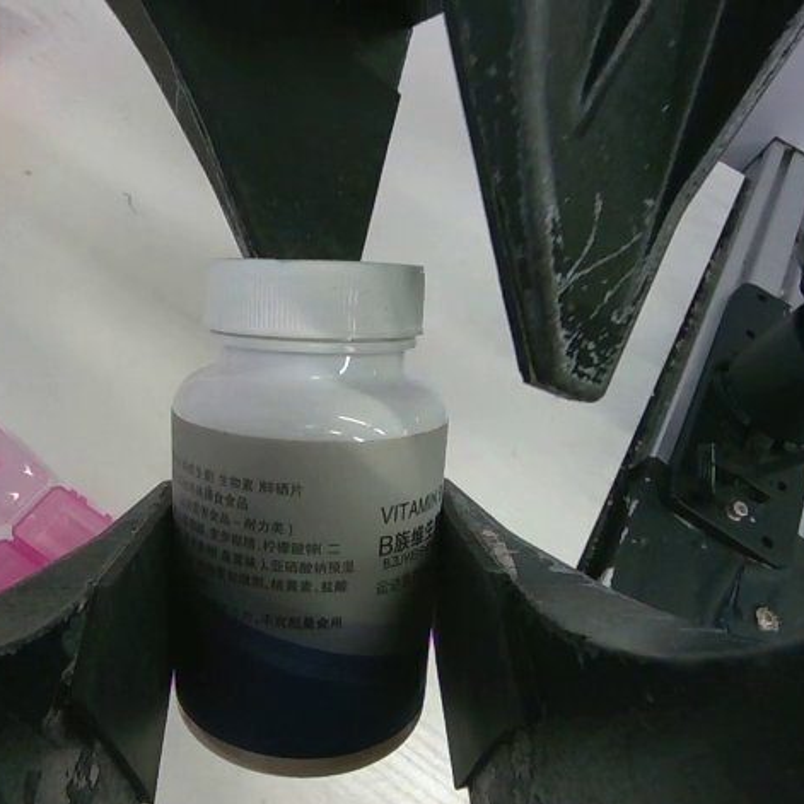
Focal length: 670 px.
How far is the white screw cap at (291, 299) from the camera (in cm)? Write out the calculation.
Real size ≈ 3.6 cm
Edges: (207, 298), (422, 303)
Size in pixels = √((422 - 207)² + (303 - 298)²) = 215 px
Distance from the camera = focal length · real size / size in pixels = 670 · 3.6 / 215 = 11.2 cm
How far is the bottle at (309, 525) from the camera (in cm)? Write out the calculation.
Real size ≈ 8.2 cm
Edges: (309, 262), (309, 774)
Size in pixels = 774 - 262 = 512 px
Distance from the camera = focal length · real size / size in pixels = 670 · 8.2 / 512 = 10.7 cm
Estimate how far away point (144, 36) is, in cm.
12.3
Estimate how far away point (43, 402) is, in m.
0.30
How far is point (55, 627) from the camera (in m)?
0.07
